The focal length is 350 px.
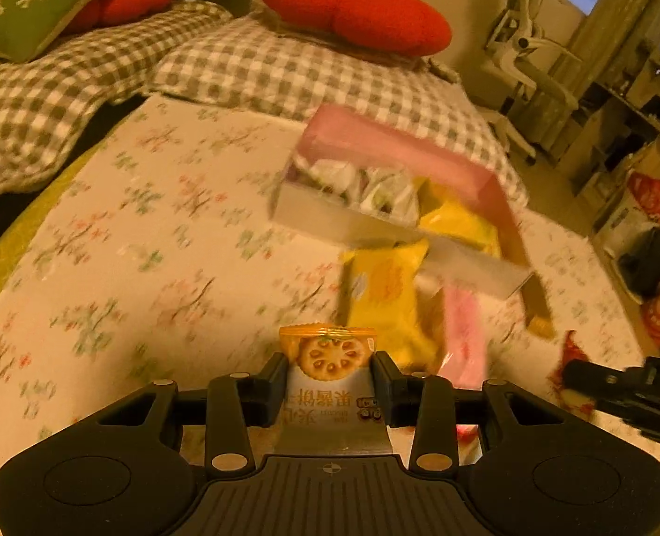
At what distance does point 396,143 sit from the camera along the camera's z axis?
0.434 m

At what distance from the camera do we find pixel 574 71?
1524 millimetres

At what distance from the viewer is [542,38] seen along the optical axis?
1107 mm

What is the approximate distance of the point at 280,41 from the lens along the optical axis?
457 millimetres

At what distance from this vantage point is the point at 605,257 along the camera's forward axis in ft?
4.411

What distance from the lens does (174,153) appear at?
326mm

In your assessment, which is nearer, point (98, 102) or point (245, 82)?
point (98, 102)

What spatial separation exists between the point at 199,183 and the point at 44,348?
20.4cm

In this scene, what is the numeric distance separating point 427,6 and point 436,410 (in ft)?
2.239

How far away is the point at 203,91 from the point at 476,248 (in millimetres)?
373

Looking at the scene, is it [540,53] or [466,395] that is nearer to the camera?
[466,395]

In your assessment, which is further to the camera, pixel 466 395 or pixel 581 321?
pixel 581 321

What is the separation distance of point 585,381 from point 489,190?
34.4cm

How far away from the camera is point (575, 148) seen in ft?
5.839

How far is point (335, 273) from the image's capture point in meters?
0.291

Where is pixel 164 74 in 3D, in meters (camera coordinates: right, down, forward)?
(-0.212, -0.250, 0.363)

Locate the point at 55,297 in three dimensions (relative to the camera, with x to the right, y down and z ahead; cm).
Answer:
(-19.5, 2.0, 19.2)
